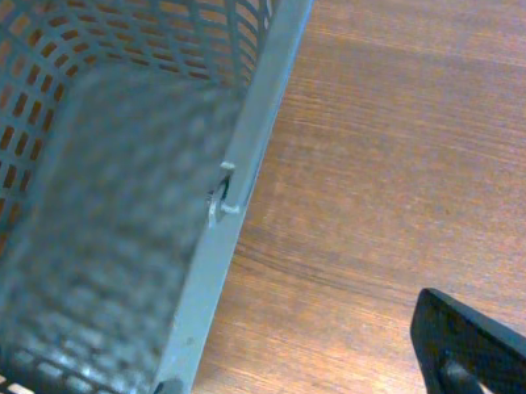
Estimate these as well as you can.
Say whether the grey basket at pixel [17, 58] is left of the gripper. Yes or no? -> yes
